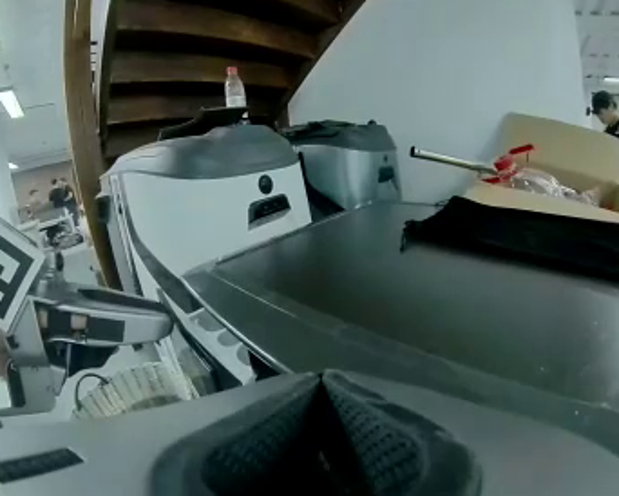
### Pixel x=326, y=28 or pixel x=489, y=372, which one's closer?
pixel x=489, y=372

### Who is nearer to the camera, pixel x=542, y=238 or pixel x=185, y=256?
pixel x=542, y=238

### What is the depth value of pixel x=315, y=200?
125 cm

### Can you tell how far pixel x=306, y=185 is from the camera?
125 cm

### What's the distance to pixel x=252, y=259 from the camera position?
39 cm

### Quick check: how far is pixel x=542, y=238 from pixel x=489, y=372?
28 cm

